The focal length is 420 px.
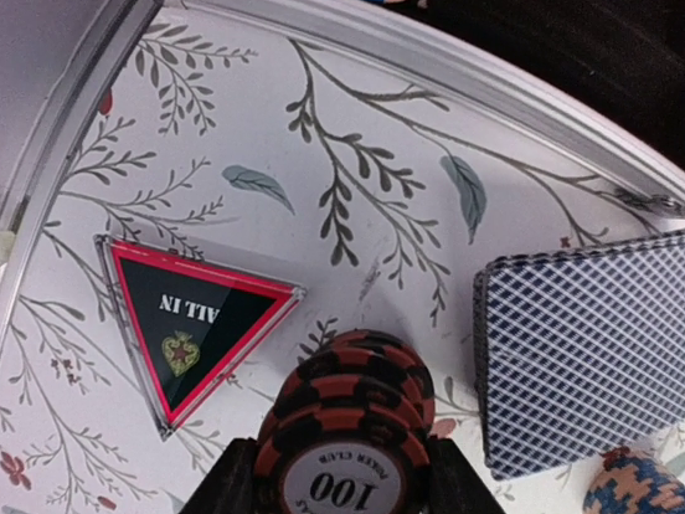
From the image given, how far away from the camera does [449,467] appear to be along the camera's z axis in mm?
78

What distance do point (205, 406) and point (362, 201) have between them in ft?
0.273

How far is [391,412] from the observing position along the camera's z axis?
0.084m

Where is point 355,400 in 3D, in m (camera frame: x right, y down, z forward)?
(0.003, 0.030, 0.085)

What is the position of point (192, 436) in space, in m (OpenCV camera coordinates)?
(-0.050, 0.061, 0.129)

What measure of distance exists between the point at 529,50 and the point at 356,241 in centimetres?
8.5

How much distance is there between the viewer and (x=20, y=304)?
0.124 meters

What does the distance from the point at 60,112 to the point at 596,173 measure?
230 mm

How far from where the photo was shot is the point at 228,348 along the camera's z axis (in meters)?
0.123

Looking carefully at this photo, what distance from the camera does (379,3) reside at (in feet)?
0.319

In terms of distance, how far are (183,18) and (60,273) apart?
0.319 ft

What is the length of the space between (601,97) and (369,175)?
0.287 feet

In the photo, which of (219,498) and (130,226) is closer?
(219,498)

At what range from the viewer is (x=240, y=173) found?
0.124 m

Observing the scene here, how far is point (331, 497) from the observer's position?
8.1 centimetres

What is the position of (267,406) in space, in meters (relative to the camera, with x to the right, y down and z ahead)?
(-0.024, 0.048, 0.128)

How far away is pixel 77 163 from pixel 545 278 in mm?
149

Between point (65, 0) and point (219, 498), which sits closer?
point (219, 498)

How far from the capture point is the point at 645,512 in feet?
0.330

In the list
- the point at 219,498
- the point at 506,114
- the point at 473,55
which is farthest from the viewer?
the point at 506,114

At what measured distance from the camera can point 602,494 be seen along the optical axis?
0.410ft

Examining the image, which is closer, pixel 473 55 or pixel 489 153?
pixel 473 55

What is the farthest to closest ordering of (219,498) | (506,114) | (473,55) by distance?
(506,114), (473,55), (219,498)
